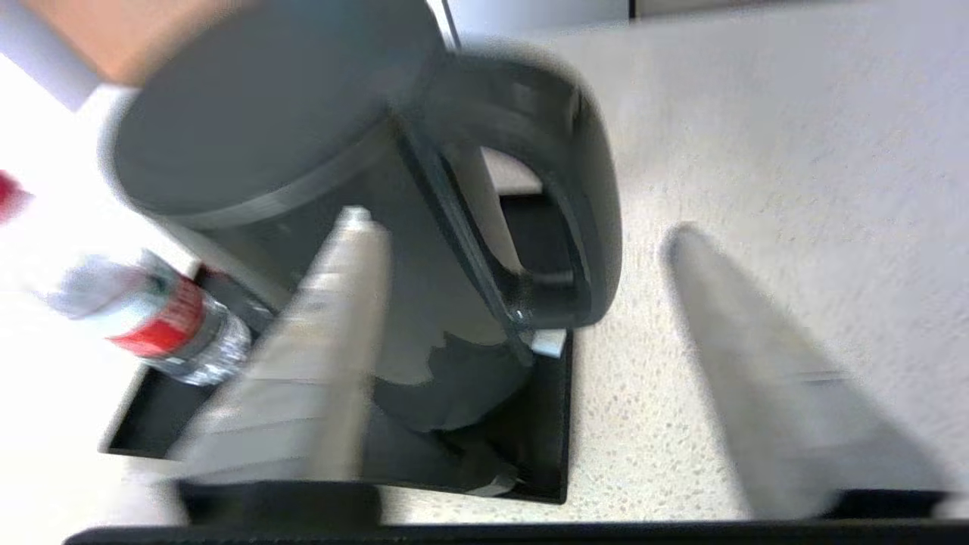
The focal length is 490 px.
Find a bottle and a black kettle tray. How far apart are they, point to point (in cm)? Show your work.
Bottle: pixel (102, 281), depth ≈ 28.4 cm
Black kettle tray: pixel (523, 430), depth ≈ 30.3 cm
Offset across the image ≈ 26.5 cm
Depth offset = 30.3 - 28.4 = 1.9 cm
Straight-line distance = √(offset across the image² + depth offset²) = √(26.5² + 1.9²) = 26.6 cm
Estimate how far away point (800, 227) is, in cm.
33.6
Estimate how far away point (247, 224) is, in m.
0.147
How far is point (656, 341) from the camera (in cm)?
31.4
